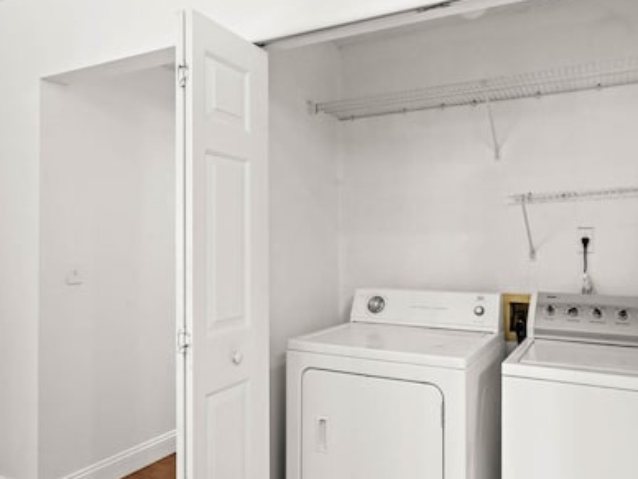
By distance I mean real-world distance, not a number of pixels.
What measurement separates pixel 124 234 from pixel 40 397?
0.91 meters

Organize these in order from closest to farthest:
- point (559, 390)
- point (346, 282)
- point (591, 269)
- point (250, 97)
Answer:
point (559, 390) → point (250, 97) → point (591, 269) → point (346, 282)

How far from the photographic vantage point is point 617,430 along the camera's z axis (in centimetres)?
150

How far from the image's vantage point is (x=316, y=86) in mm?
2736

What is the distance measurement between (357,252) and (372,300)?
0.33 metres

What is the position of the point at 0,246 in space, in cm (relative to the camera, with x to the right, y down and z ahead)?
(-153, 4, 277)

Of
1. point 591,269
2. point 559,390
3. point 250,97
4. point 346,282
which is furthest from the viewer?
point 346,282

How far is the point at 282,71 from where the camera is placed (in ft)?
8.03

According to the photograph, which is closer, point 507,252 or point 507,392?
point 507,392

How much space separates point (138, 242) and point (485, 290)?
76.4 inches

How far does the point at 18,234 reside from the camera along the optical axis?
2682 mm

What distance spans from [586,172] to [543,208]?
0.24 metres

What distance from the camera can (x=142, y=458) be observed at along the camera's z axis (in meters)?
3.08

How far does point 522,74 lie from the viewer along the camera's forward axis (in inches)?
87.9

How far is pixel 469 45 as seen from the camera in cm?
260

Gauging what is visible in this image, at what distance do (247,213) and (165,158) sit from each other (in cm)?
163

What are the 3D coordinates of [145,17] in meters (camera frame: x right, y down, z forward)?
(-0.70, -0.91, 2.29)

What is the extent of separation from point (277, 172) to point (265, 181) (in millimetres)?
405

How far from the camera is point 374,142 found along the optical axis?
284cm

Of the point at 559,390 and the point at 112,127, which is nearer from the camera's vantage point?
the point at 559,390

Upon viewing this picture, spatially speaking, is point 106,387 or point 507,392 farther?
point 106,387

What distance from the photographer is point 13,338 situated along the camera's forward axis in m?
2.68

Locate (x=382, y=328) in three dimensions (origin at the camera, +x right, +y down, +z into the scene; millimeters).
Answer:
(303, 418, 2467)
